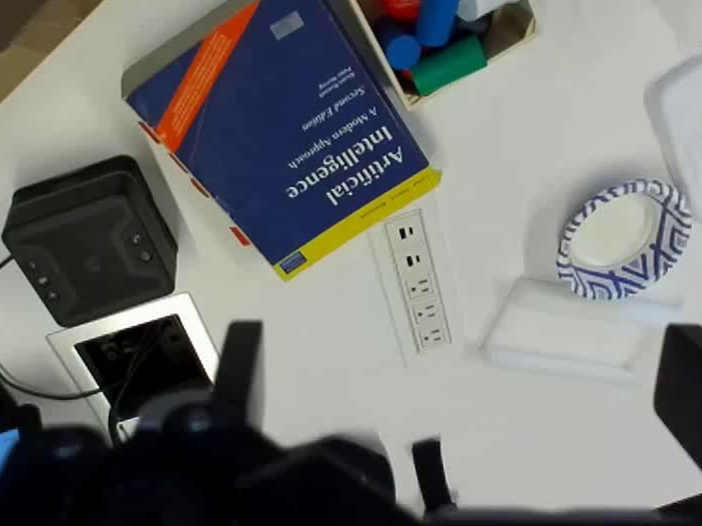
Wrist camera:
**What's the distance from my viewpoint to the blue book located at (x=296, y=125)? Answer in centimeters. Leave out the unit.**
64

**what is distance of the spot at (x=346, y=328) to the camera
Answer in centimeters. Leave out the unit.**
84

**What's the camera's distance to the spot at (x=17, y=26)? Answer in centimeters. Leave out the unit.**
46

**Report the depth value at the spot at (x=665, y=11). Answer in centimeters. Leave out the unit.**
70

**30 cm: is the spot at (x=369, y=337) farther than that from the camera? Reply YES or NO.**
YES

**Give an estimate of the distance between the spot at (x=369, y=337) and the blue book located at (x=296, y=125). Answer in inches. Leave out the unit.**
12

